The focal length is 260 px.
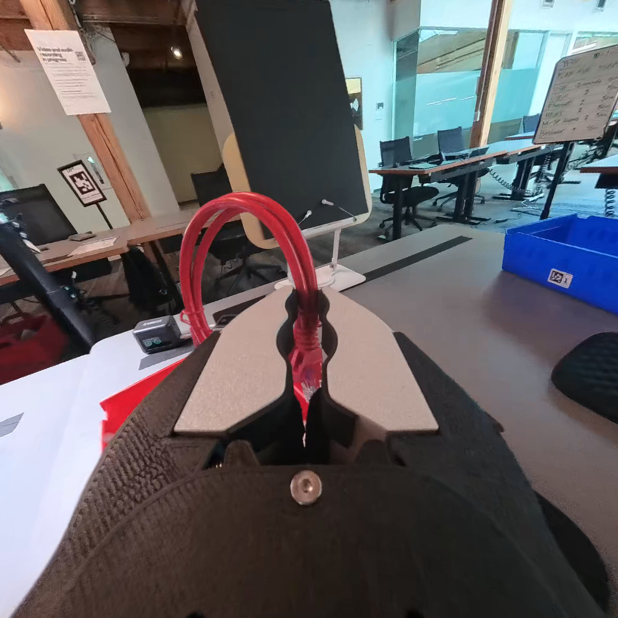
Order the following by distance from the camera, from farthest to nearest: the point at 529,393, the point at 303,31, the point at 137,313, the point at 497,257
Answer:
the point at 137,313 → the point at 497,257 → the point at 303,31 → the point at 529,393

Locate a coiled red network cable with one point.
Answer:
(297, 250)

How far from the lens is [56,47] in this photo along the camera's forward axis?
5.585ft

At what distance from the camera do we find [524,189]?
3.611 metres

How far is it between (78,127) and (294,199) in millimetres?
6881

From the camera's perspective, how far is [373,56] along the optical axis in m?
4.579

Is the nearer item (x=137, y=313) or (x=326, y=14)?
(x=326, y=14)

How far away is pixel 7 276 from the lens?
1.244m

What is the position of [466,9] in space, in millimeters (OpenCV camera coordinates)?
(2598, -4954, 4284)

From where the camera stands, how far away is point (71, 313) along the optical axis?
0.587 m

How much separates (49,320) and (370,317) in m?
2.658

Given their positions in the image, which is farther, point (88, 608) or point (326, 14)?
point (326, 14)

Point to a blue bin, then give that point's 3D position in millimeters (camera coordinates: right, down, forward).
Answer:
[565, 257], at (501, -100, 507)

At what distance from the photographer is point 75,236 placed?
1.834 m

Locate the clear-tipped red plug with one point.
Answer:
(309, 364)

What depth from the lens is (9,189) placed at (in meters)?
4.618

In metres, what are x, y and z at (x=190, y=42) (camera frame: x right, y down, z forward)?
(-2.132, -4.800, 4.672)

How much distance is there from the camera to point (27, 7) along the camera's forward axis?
5.251 ft

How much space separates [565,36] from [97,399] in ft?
26.382

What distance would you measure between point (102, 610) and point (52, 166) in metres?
7.411
